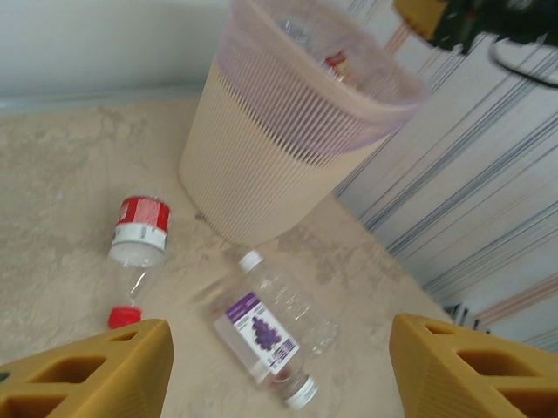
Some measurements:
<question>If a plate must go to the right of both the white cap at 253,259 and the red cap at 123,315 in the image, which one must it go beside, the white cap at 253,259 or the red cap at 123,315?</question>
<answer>the white cap</answer>
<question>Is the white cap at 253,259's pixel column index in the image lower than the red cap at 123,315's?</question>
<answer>no</answer>
